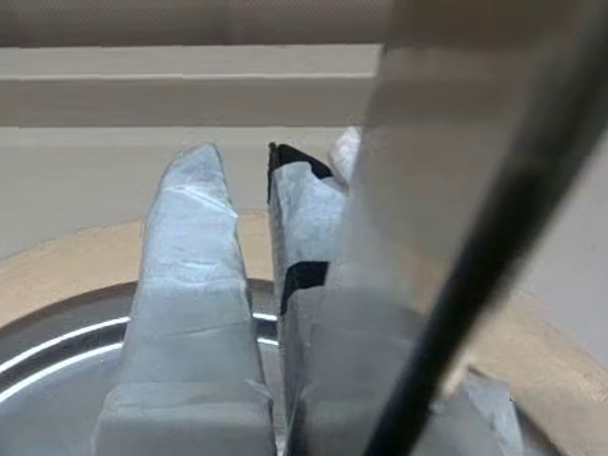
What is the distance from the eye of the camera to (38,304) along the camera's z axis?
252mm

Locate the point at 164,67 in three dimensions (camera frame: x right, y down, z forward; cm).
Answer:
(-4.8, -5.5, 27.7)

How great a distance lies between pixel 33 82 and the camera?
0.278 meters

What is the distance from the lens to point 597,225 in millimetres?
292

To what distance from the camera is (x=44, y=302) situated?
252 millimetres

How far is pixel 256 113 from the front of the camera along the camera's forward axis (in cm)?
29.4

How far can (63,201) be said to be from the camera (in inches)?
11.32

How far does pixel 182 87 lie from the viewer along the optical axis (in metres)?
0.279

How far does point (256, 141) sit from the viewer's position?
30.0 cm

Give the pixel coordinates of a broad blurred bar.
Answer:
(514, 129)
